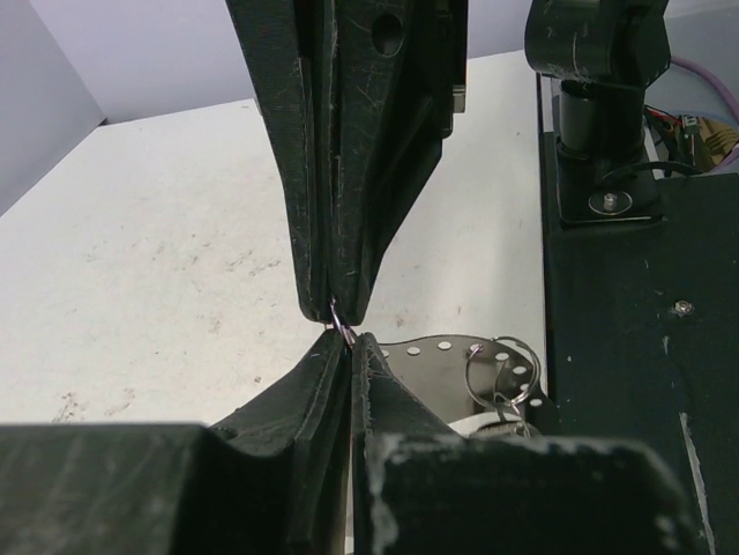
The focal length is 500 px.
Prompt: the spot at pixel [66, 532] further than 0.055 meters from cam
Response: nope

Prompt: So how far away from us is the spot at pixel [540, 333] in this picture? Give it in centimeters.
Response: Around 31.9 centimeters.

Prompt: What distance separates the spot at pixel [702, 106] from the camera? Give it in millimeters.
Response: Approximately 444 millimeters.

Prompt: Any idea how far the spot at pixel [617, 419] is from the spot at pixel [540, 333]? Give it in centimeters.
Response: They're about 7.0 centimeters apart.

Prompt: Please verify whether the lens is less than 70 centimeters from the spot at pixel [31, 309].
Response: yep

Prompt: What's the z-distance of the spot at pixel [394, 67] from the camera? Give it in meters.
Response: 0.128 meters from the camera.

